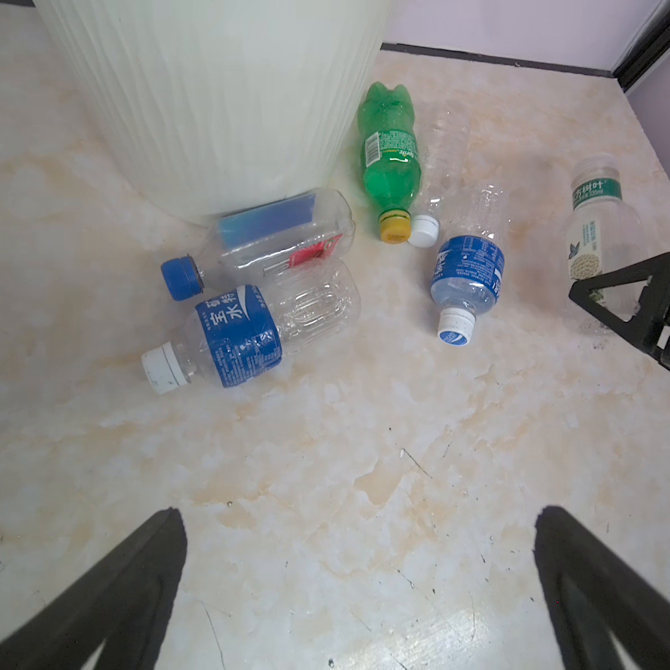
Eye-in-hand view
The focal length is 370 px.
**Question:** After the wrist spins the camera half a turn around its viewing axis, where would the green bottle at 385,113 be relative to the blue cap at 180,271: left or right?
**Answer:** left

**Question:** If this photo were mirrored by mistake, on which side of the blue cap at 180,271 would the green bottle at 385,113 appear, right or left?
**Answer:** left

